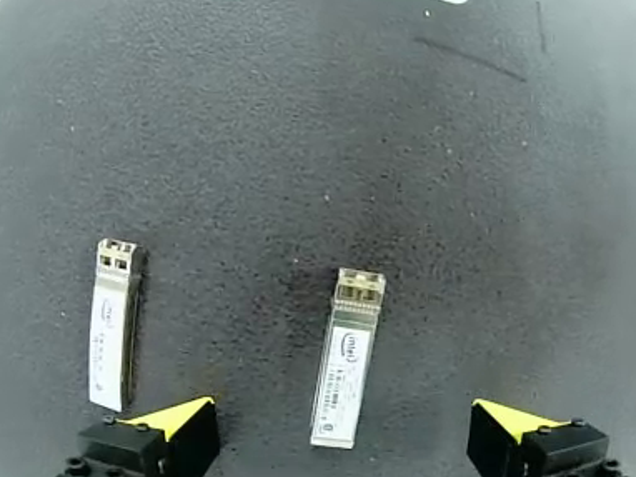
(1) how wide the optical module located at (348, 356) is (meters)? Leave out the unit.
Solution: 0.015
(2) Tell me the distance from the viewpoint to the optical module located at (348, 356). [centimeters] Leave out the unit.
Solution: 10.4
